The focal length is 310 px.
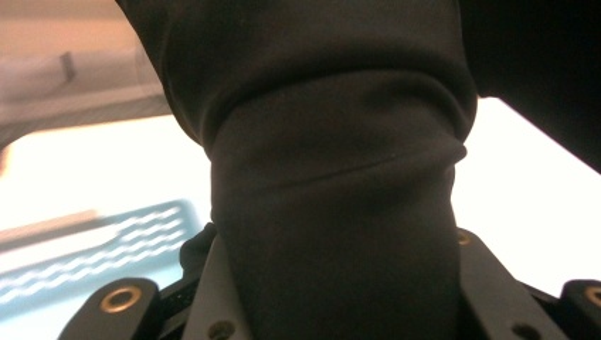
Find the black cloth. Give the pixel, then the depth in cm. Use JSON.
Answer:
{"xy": [333, 206], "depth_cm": 6.0}

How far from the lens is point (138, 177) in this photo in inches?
13.45

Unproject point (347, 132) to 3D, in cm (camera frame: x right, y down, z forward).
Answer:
(1.0, -0.8, 6.3)

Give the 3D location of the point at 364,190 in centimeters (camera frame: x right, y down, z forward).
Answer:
(1.3, 0.4, 6.0)

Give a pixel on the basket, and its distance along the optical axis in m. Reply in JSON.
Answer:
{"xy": [78, 255], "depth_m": 0.231}

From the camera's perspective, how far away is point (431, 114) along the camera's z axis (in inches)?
2.73

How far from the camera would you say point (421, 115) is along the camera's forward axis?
0.221 feet

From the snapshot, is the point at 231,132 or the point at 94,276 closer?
the point at 231,132

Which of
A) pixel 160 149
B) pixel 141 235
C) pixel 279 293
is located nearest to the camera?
pixel 279 293

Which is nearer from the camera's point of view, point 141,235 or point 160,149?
point 141,235

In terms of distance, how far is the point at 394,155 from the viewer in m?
0.063

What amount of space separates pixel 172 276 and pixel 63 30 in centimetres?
124.7

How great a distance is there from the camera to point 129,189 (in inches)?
13.01

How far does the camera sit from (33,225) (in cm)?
28.7

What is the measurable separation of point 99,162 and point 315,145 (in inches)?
14.48

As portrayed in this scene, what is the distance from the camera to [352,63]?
64mm

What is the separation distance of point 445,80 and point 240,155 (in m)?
0.050

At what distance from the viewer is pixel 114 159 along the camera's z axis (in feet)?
1.165

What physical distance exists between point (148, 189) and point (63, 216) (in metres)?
0.079
